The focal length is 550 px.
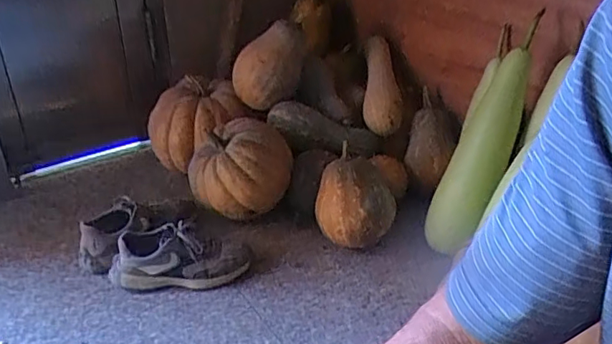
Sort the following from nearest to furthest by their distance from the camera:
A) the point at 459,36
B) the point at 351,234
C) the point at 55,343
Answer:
the point at 55,343
the point at 351,234
the point at 459,36

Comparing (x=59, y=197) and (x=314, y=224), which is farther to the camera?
(x=59, y=197)

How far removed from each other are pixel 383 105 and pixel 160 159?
1.926ft

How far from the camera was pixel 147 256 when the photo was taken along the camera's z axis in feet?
3.364

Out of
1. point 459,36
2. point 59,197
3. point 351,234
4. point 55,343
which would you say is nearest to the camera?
point 55,343

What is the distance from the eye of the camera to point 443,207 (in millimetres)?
1032

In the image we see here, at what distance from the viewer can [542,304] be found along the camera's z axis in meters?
0.295

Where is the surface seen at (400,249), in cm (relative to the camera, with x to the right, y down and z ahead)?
(19.3, 15.9, 113.3)

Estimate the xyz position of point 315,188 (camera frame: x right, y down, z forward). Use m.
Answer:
(0.021, 0.037, 1.220)

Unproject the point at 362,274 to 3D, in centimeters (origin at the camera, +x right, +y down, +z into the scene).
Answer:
(11.1, 20.0, 108.2)

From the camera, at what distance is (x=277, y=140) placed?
3.882 feet

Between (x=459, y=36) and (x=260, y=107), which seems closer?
(x=459, y=36)

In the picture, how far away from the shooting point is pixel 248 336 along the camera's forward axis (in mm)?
953

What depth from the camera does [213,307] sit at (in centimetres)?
100.9

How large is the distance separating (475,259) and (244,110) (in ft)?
3.225

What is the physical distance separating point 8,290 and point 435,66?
101.2 centimetres

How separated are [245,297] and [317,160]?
13.94 inches

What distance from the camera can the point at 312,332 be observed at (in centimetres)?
95.5

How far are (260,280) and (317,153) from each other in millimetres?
324

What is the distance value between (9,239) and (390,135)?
0.858 metres

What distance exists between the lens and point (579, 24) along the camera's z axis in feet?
3.130

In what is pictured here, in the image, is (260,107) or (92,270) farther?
(260,107)

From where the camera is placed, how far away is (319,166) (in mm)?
1230
